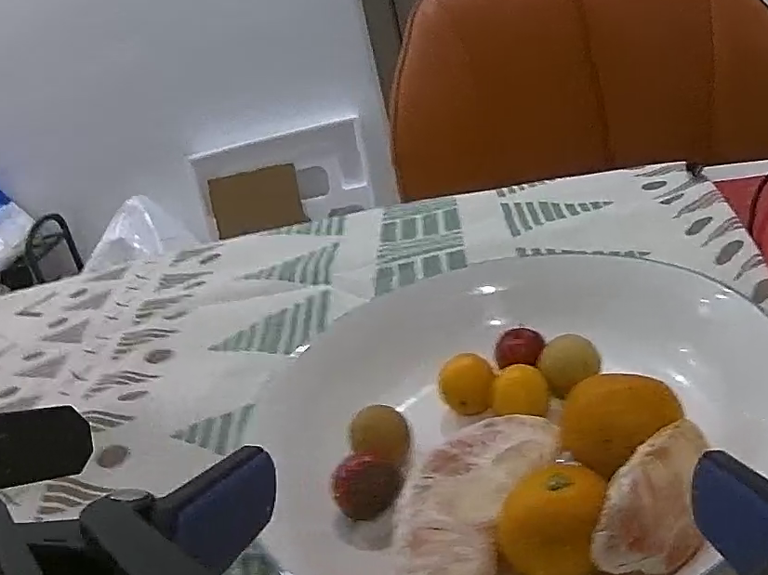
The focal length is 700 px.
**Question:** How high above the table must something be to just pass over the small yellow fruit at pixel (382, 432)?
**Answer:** It reaches 2.9 cm.

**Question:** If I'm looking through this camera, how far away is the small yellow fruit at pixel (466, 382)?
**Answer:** That's 28.3 cm.

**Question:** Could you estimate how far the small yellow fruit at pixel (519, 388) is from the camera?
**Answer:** Approximately 27.1 cm.

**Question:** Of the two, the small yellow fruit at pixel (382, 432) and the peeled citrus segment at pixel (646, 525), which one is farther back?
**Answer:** The farther one is the small yellow fruit.

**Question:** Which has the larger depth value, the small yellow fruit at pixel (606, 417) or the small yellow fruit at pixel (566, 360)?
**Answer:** Farther: the small yellow fruit at pixel (566, 360)

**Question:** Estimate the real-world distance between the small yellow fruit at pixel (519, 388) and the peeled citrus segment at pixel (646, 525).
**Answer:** Approximately 10.3 cm.

